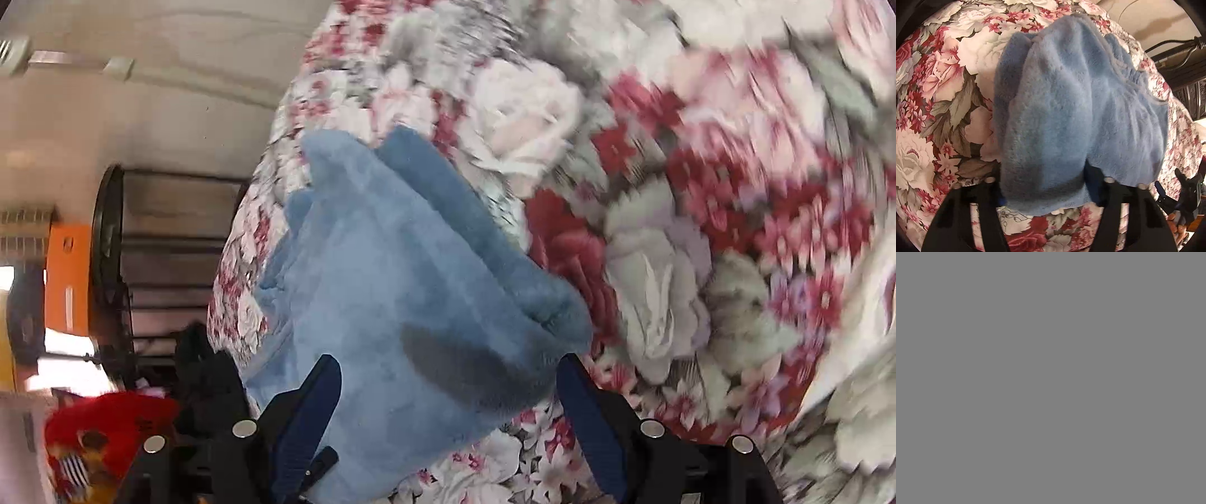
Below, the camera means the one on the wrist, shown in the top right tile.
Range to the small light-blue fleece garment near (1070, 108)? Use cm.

7.5 cm

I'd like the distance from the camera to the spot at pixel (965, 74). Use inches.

3.4 in

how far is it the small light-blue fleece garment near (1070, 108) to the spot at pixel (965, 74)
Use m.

0.104 m

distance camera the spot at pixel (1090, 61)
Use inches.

3.8 in

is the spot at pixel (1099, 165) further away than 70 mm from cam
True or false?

true

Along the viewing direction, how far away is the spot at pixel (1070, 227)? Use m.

0.123 m

